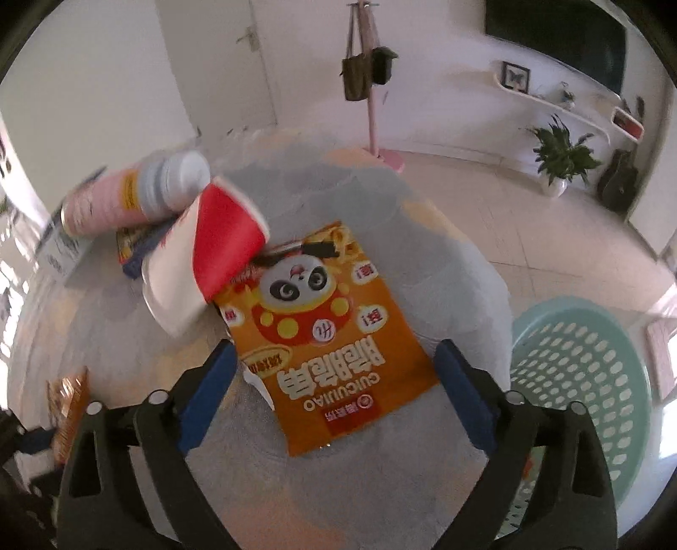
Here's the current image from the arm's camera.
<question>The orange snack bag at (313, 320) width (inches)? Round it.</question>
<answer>3 in.</answer>
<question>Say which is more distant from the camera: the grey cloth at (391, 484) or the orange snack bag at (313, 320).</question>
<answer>The orange snack bag.</answer>
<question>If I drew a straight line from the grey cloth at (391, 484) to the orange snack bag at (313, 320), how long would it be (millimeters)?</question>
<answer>86 mm.</answer>
